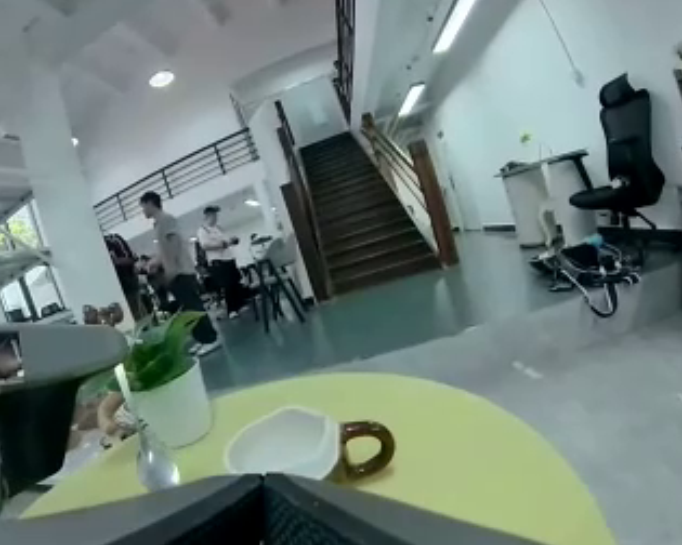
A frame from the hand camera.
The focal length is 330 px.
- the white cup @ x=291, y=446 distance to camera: 0.23 m
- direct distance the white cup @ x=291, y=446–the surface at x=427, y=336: 1.69 m
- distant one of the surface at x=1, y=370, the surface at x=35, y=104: The surface at x=35, y=104
